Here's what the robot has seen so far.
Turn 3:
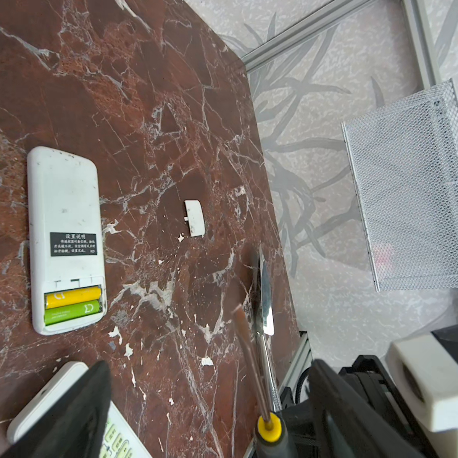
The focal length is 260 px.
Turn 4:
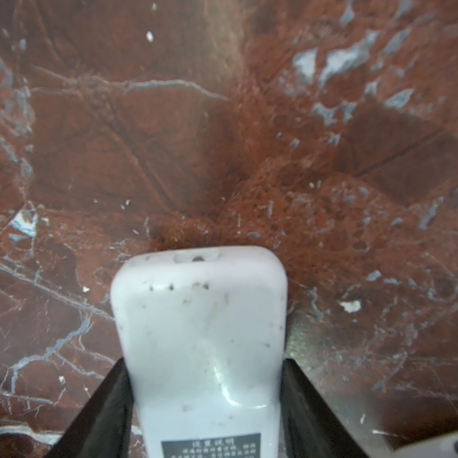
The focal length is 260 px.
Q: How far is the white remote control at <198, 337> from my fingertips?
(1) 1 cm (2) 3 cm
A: 2
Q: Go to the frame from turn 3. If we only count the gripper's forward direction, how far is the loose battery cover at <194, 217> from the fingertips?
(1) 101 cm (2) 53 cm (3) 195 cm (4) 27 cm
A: 4
